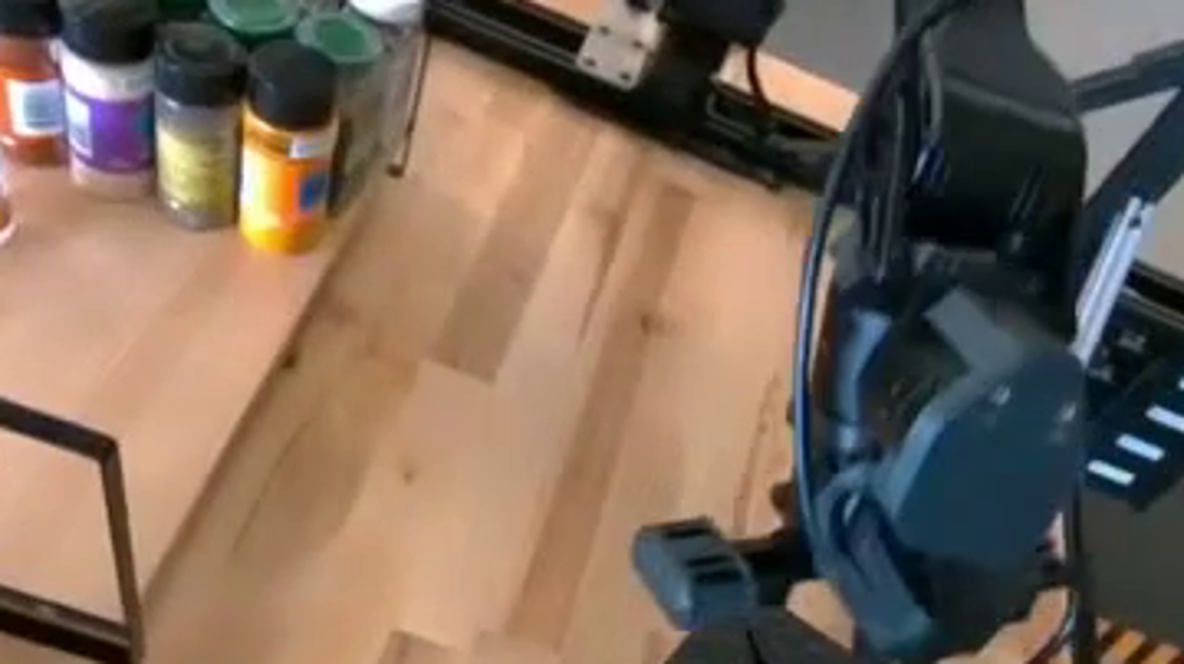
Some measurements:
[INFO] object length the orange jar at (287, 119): 11.3 centimeters
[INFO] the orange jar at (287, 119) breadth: 4.5 centimeters
